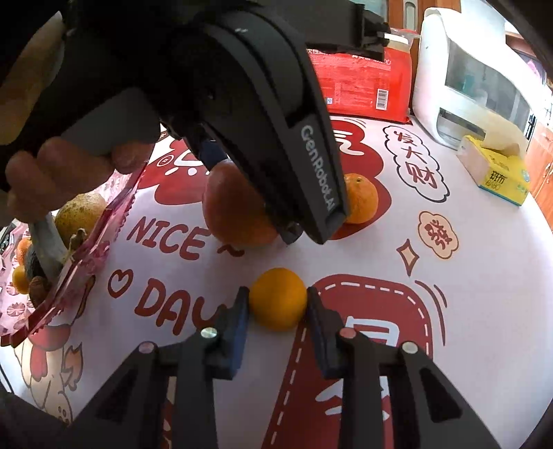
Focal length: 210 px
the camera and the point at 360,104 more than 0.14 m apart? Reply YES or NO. YES
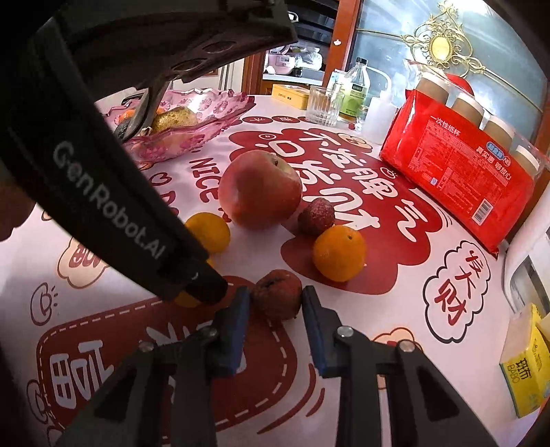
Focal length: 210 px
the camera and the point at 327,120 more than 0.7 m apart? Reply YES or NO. NO
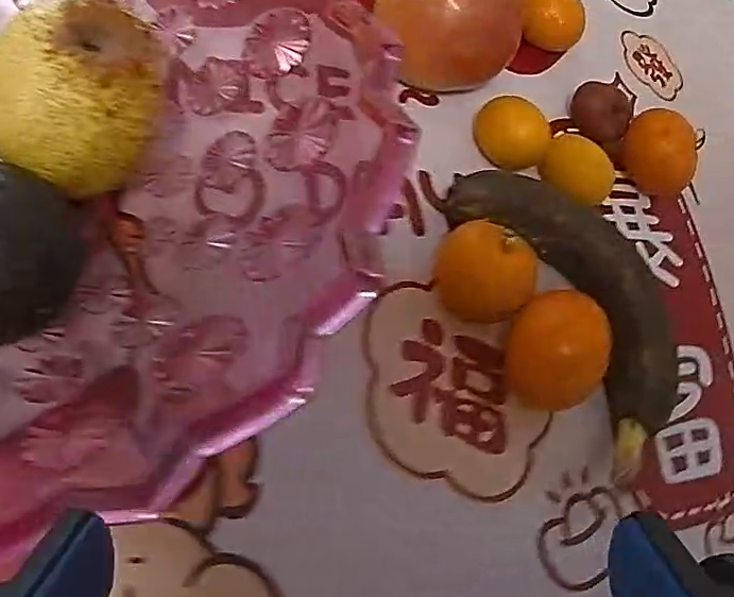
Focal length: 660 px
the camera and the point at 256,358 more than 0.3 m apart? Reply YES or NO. NO
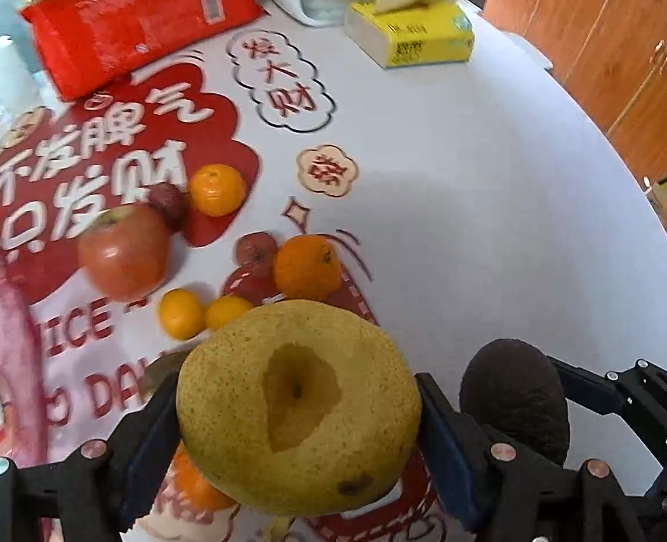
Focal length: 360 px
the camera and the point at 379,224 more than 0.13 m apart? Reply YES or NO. YES
